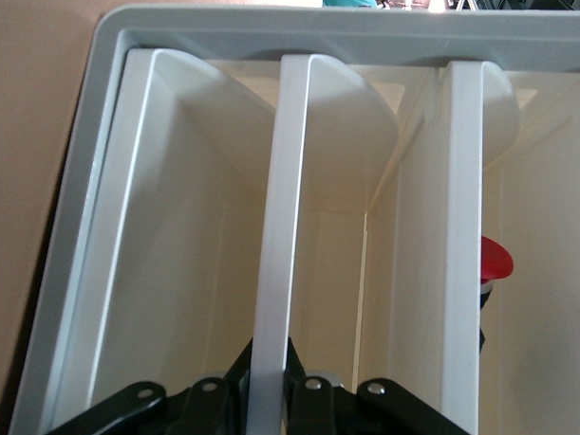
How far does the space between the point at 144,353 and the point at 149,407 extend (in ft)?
0.265

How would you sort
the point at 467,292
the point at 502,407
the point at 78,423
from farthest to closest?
the point at 502,407
the point at 467,292
the point at 78,423

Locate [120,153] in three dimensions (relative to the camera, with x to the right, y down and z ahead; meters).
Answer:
(-0.068, -0.026, 0.148)

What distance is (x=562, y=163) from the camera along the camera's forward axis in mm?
174

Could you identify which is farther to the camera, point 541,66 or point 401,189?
point 401,189

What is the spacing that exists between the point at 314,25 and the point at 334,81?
0.027m

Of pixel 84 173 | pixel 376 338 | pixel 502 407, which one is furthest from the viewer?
pixel 376 338

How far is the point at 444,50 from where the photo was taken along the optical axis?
14.4 cm

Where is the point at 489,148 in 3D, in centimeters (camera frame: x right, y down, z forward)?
(12.0, -4.2, 21.8)

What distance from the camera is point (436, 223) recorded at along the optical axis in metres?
0.142

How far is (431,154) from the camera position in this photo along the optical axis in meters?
0.161

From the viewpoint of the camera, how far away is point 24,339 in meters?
0.136

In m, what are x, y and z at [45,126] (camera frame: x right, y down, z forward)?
(-0.089, -0.033, 0.134)

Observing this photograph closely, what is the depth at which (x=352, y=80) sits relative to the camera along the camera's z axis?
0.162m

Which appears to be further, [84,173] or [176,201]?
[176,201]

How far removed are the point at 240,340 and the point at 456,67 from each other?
284 mm

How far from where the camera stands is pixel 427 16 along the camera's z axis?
0.452ft

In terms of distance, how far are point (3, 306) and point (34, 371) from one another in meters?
0.026

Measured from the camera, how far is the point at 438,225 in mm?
139

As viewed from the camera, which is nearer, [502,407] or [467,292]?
[467,292]

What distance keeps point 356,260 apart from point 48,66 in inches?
14.56

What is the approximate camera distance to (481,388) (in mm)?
222

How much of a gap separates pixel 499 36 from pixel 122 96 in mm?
150
